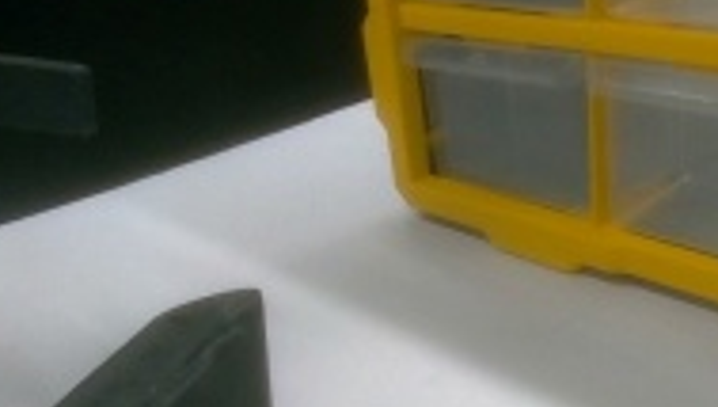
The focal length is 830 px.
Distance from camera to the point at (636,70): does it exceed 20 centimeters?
Yes
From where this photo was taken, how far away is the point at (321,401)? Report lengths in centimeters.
Approx. 33.1 centimeters
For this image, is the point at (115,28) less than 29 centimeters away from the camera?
No
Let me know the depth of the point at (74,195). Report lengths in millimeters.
Approx. 588 millimeters
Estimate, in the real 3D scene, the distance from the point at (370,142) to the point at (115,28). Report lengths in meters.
Approx. 0.181 meters
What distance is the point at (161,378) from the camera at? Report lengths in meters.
Approx. 0.077 meters
